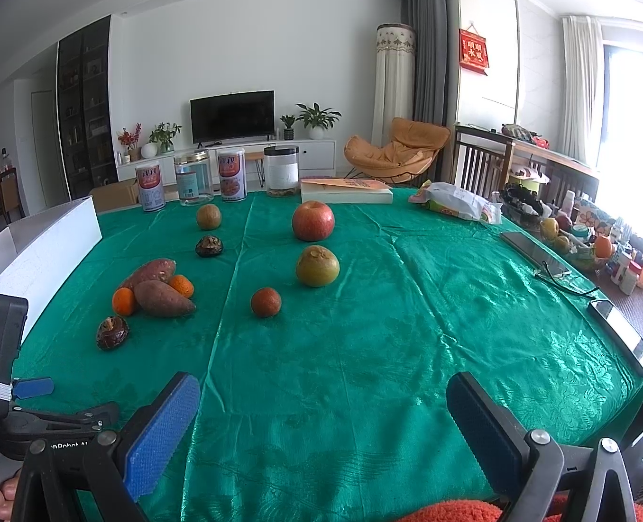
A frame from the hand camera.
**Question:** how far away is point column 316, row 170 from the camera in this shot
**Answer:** 292.6 cm, roughly.

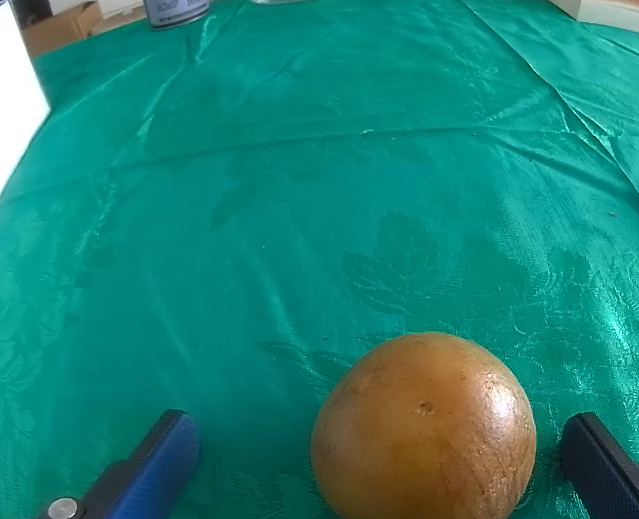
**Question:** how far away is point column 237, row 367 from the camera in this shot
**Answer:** 12.7 cm, roughly.

